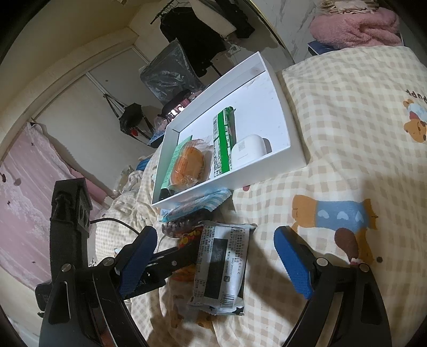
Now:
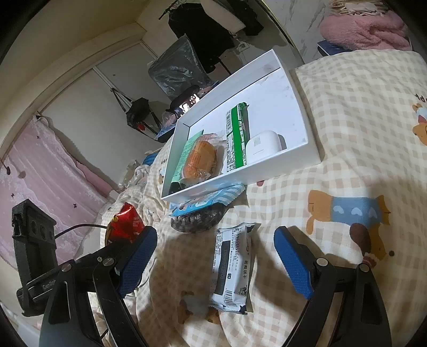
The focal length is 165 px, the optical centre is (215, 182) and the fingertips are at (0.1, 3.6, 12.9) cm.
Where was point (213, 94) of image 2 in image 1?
[201, 99]
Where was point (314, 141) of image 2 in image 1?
[299, 144]
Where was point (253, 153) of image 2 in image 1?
[238, 158]
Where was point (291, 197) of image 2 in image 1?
[276, 202]
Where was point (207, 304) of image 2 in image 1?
[198, 308]
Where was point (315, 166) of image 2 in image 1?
[300, 170]
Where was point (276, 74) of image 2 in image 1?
[262, 77]
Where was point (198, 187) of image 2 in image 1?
[186, 193]
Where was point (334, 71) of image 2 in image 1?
[321, 71]
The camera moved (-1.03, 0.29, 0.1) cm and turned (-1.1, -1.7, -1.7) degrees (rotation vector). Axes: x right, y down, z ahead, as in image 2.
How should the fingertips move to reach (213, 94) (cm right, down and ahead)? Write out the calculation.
Same point in image 1: (201, 99)
Lens distortion: too large to triangulate
Estimated depth ≈ 28.1 cm
Right of the camera ≈ -0.4 cm
Down from the camera ≈ -16.7 cm
Offset = (right, down, depth) − fingertips = (-0.4, -16.7, 28.1) − (0.1, 3.6, 12.9) = (-0.5, -20.3, 15.2) cm
Between the fingers? no
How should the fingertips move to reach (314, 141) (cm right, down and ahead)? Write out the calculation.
Same point in image 1: (299, 144)
Lens distortion: too large to triangulate
Estimated depth ≈ 11.9 cm
Right of the camera ≈ 8.4 cm
Down from the camera ≈ -3.5 cm
Offset = (right, down, depth) − fingertips = (8.4, -3.5, 11.9) − (0.1, 3.6, 12.9) = (8.3, -7.1, -1.0) cm
Between the fingers? no
